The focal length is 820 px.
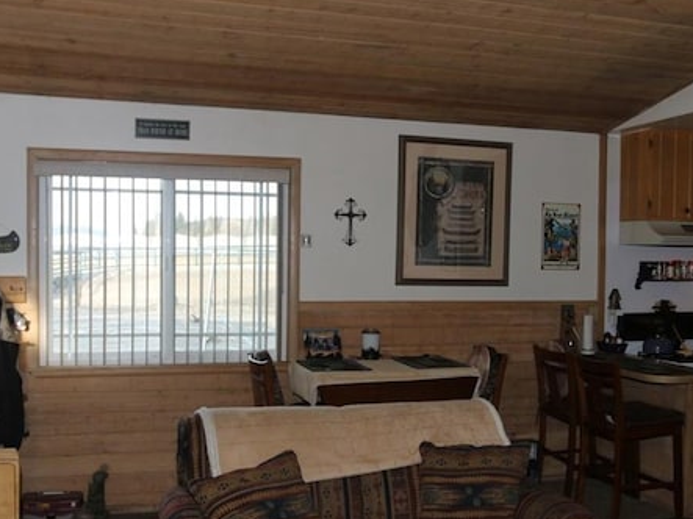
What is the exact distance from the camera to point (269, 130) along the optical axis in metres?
5.02

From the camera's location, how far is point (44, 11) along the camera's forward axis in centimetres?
382

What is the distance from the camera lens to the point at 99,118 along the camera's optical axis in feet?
15.5

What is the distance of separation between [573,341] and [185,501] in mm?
3455

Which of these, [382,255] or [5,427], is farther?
[382,255]

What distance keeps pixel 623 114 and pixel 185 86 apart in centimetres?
284

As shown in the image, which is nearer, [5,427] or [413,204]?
[5,427]

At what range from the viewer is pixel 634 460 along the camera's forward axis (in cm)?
514

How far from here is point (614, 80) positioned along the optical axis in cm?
488

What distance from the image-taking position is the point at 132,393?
4.78 m

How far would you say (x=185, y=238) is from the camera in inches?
195

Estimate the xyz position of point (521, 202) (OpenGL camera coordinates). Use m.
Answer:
(1.18, 0.38, -5.57)

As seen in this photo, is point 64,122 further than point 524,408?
No

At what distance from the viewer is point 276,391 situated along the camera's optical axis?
423 cm

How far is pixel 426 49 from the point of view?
14.3 feet

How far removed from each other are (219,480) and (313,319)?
89.1 inches

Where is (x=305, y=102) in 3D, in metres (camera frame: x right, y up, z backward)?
(-0.24, 0.94, -4.96)

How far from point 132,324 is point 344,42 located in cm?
206

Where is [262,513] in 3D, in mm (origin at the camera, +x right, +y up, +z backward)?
(-293, -881, -2817)

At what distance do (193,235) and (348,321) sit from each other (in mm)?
1099

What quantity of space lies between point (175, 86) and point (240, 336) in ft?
5.08
